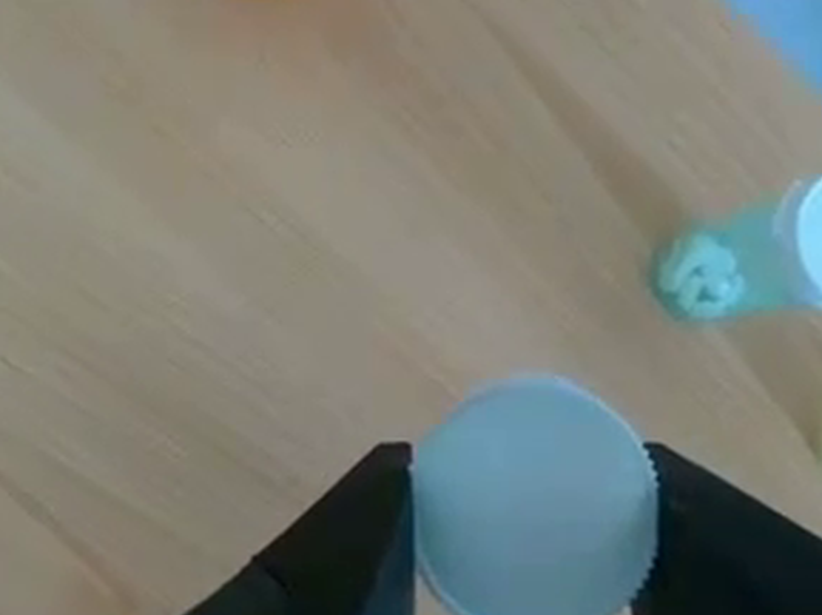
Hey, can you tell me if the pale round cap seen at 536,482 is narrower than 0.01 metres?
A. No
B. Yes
A.
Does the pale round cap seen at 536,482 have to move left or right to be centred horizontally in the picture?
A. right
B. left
B.
